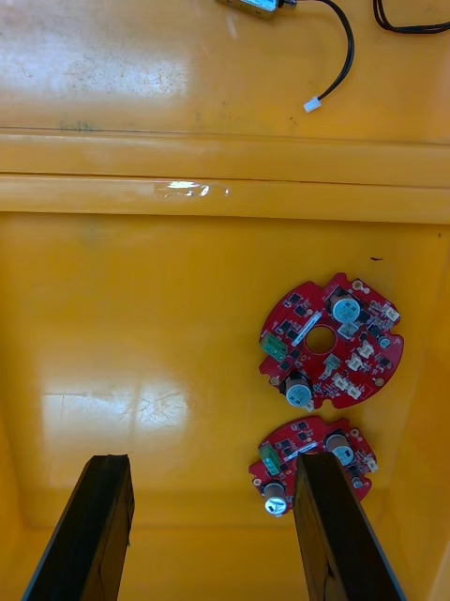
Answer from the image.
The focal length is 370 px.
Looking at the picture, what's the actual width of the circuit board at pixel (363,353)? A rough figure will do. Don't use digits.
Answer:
Nine centimetres.
